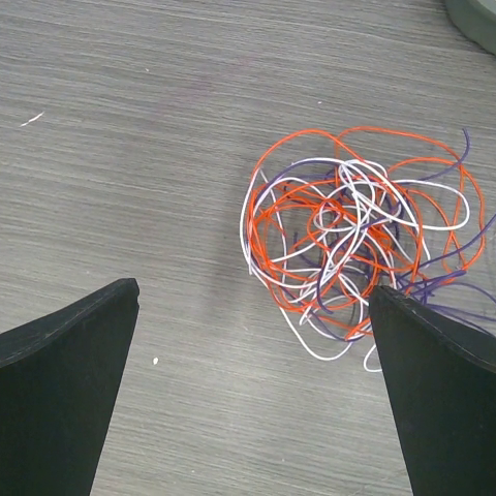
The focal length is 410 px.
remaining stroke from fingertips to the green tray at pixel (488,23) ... 23.7 centimetres
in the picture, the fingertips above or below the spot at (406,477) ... Above
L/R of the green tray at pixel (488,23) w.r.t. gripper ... Right
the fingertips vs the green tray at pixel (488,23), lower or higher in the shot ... Lower
